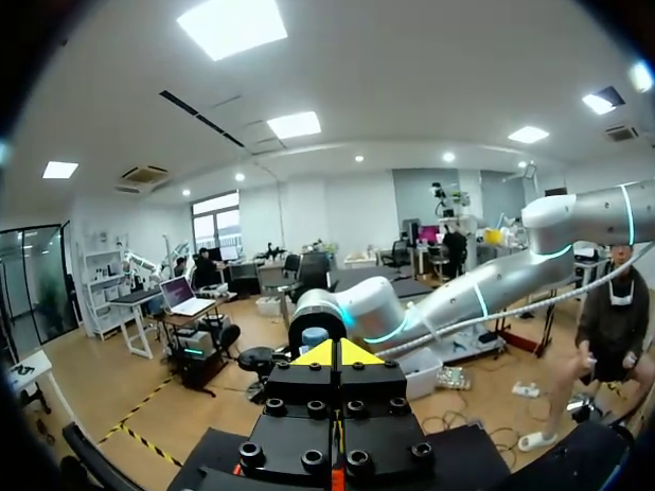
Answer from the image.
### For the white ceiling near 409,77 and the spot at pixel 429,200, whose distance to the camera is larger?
The spot at pixel 429,200

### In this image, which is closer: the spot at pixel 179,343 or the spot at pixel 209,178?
The spot at pixel 179,343

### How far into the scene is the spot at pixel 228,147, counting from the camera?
About 9.5ft

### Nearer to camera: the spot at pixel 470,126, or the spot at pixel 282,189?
The spot at pixel 470,126

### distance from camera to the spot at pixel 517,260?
About 1.0ft

